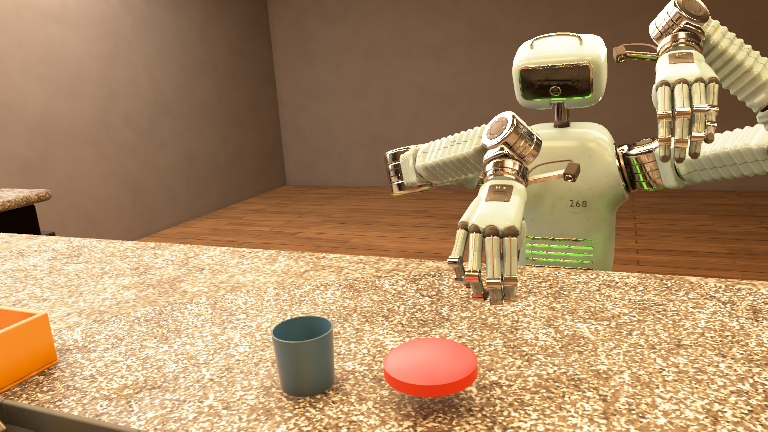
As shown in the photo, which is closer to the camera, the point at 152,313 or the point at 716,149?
the point at 152,313

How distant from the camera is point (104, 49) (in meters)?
5.245

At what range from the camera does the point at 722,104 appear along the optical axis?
593.1cm

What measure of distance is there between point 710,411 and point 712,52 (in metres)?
0.597

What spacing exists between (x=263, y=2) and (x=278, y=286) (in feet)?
23.775

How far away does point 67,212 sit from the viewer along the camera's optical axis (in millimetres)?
4945

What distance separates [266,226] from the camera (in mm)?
5873

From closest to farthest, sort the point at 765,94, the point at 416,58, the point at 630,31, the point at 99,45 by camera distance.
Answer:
1. the point at 765,94
2. the point at 99,45
3. the point at 630,31
4. the point at 416,58

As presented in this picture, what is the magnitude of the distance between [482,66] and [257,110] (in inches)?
116.25

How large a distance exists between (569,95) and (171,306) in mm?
892

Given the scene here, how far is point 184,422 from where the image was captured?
2.131 ft

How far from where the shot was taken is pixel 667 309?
0.859m

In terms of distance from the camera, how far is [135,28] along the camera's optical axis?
557.0 centimetres

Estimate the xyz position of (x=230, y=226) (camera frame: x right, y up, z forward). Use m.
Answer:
(-1.613, -0.110, 5.974)

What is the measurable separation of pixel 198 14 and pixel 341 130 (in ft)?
7.435

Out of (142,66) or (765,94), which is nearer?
(765,94)

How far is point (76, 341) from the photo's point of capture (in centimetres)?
88.4

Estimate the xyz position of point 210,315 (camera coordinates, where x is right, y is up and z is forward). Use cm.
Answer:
(-29.0, -16.6, 95.1)

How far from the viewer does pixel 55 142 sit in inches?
189.71

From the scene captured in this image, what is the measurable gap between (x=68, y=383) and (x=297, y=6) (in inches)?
290.04

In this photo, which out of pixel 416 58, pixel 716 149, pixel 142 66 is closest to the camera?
pixel 716 149

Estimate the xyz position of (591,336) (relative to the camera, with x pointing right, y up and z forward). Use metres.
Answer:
(0.288, -0.167, 0.790)

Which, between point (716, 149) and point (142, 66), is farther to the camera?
point (142, 66)
